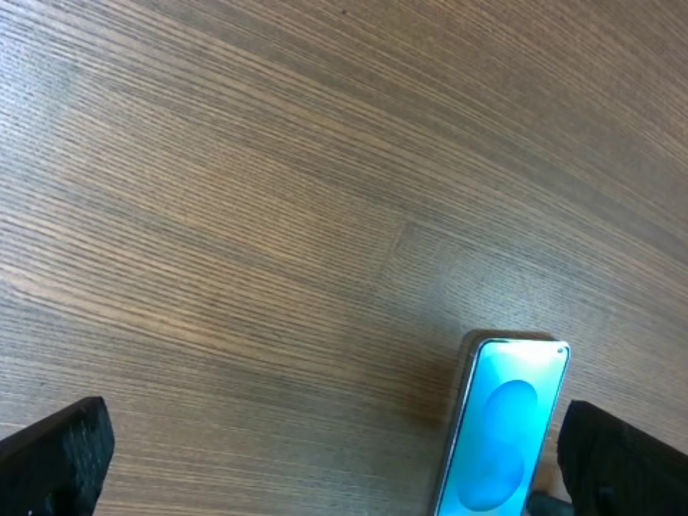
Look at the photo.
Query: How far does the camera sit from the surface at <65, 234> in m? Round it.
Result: Approx. 0.20 m
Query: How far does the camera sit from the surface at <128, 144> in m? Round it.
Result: Approx. 0.20 m
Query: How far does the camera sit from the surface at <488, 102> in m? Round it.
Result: Approx. 0.25 m
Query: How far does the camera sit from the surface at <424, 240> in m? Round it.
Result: Approx. 0.26 m
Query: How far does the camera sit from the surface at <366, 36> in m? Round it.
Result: Approx. 0.22 m
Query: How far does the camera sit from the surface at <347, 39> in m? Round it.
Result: Approx. 0.22 m
